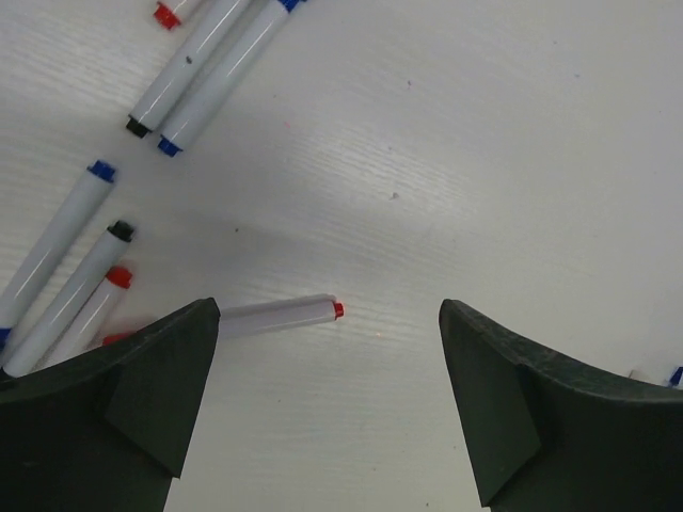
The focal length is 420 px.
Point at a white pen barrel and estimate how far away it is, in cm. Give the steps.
Pixel: (110, 248)
Edges: (11, 376), (127, 224)
Apparent size = sqrt((127 - 11)^2 + (376 - 224)^2) = 191 px
Physical size ≈ 7.2 cm
Depth = focal length * physical size / apparent size = 420 * 7.2 / 191 = 15.8 cm
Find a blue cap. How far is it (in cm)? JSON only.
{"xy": [100, 168], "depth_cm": 15.1}
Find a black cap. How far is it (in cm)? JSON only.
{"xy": [133, 127], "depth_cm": 15.0}
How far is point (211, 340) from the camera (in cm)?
14.4
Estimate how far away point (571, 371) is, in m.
0.081
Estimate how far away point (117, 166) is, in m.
0.158
